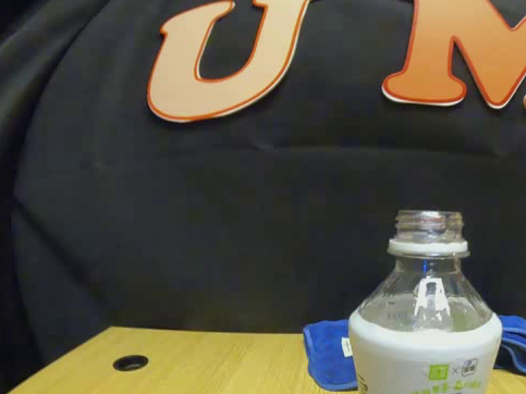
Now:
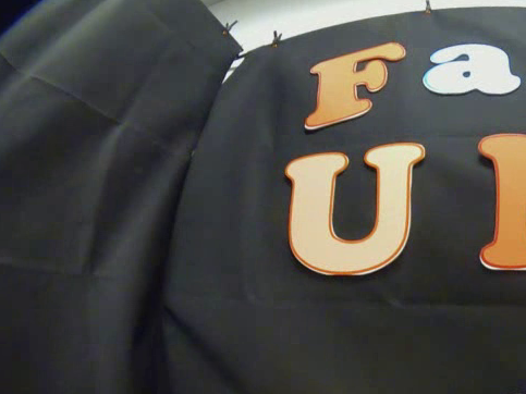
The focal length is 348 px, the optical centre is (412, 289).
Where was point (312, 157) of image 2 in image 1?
[194, 10]
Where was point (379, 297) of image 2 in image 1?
[247, 143]
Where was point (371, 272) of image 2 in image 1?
[237, 111]
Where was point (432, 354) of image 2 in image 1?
[311, 216]
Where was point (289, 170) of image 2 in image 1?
[165, 26]
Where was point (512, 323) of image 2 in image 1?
[421, 176]
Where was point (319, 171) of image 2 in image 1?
[198, 20]
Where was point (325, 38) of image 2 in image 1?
out of view
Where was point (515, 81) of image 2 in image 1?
out of view
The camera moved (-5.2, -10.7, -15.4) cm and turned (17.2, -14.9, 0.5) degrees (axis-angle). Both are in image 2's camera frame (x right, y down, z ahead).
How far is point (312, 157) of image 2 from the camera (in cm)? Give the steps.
Same point in image 1: (194, 10)
Lens distortion: too large to triangulate
Depth ≈ 71.4 cm
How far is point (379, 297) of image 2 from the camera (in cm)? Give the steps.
Same point in image 1: (247, 143)
Lens distortion: too large to triangulate
Depth ≈ 63.6 cm
